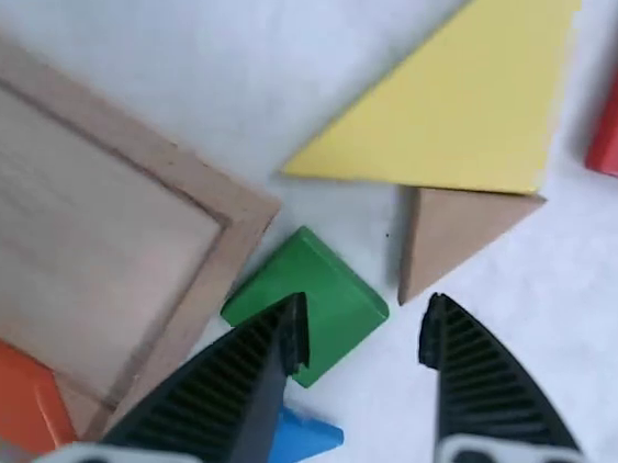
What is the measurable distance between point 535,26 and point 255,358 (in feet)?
0.342

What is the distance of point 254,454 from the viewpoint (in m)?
0.095

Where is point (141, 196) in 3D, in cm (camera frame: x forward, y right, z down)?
(14.6, -4.9, -1.0)

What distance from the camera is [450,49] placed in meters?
0.126

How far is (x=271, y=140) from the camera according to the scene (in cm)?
14.3

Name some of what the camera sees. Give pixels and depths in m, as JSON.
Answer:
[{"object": "wooden tray", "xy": [203, 211], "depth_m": 0.146}]

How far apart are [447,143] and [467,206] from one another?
0.019 metres

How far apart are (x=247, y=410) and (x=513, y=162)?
0.092 metres

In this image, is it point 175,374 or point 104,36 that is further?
point 104,36

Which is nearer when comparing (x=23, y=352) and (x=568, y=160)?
(x=568, y=160)

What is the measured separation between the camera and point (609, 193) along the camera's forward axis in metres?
0.140

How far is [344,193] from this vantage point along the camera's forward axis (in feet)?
0.477

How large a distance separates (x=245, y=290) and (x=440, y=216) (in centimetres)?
6.0

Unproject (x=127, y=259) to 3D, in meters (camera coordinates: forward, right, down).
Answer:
(0.153, -0.055, 0.009)

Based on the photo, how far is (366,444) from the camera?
16.8 centimetres

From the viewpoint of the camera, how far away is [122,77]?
14.1cm

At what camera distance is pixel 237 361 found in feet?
0.337
